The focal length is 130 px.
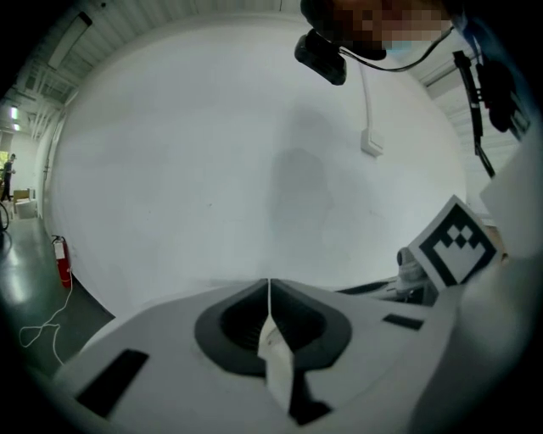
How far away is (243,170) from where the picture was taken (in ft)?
1.251

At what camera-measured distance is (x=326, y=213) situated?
41.0 centimetres

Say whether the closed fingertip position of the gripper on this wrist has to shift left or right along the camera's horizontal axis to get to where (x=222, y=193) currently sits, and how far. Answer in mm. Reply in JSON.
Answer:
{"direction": "left", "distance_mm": 163}

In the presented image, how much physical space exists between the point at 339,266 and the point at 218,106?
0.735 meters

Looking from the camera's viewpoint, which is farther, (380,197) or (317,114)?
(380,197)

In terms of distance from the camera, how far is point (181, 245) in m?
0.385

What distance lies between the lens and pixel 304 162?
39.2cm

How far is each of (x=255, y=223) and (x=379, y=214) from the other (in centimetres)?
49.3

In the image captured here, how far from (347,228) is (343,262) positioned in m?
0.129

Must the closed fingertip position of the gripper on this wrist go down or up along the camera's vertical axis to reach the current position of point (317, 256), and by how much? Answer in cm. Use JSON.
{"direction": "down", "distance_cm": 8.3}

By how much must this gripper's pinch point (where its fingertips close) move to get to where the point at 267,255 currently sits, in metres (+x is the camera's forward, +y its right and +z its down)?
(0.293, -0.022, 0.072)

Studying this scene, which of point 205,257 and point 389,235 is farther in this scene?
point 389,235

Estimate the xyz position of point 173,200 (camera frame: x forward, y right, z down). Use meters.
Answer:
(0.374, -0.338, -0.056)

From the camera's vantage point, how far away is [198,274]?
39.3 centimetres

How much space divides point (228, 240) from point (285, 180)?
26.3 cm

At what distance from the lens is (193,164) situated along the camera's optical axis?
1.211ft

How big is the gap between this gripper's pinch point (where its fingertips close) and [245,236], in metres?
0.299

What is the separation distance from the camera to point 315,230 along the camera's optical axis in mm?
410

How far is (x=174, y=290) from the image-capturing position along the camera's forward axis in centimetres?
38.7

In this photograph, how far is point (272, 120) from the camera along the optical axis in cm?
37.3

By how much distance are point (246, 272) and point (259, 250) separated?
8.9cm

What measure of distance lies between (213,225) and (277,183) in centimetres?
24.1

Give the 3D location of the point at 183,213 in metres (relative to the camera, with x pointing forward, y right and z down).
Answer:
(0.379, -0.296, -0.012)

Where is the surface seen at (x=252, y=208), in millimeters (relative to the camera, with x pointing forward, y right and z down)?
(391, -61, -27)
